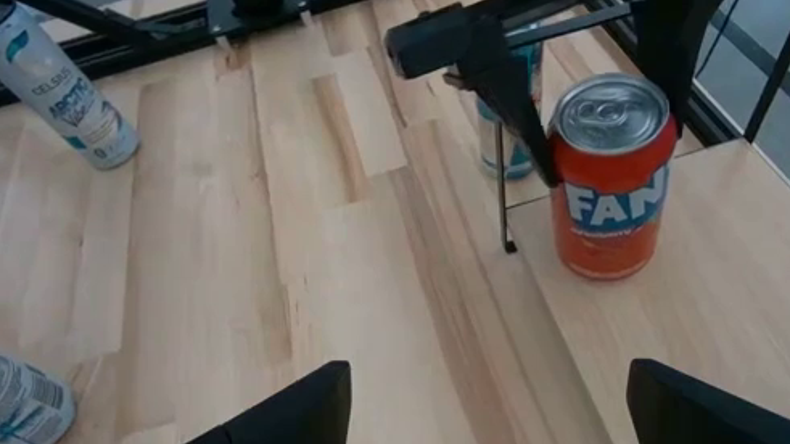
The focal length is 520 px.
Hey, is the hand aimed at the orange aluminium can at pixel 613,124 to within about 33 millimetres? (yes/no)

No.

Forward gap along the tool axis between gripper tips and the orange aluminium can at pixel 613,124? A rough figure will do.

170 millimetres.

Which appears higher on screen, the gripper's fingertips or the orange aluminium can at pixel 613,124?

The orange aluminium can at pixel 613,124.

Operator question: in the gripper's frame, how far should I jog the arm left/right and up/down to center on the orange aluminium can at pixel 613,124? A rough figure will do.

71 millimetres right and 42 millimetres up.

